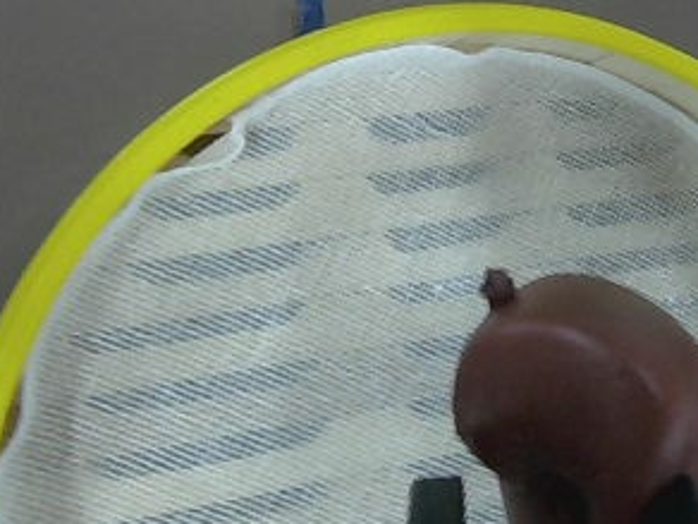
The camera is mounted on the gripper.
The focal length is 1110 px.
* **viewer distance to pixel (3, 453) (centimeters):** 24.6
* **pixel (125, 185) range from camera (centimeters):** 24.3
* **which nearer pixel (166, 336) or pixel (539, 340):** pixel (539, 340)
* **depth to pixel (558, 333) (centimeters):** 14.7
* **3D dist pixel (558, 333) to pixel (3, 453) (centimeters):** 14.4
